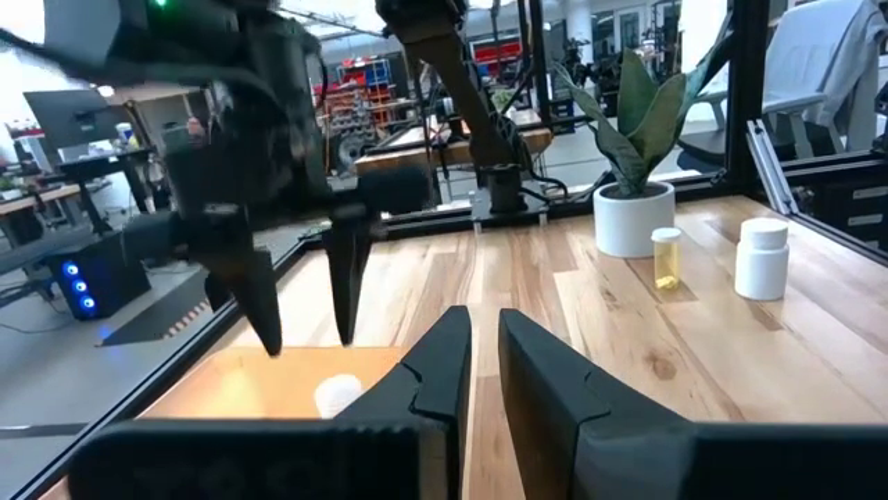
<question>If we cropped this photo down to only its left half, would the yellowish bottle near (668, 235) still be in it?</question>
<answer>No</answer>
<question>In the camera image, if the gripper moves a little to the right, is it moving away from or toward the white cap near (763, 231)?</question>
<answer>Toward</answer>
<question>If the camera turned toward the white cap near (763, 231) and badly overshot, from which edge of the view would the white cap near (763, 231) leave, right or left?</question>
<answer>Left</answer>
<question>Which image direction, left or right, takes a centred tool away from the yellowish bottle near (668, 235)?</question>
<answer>Left</answer>
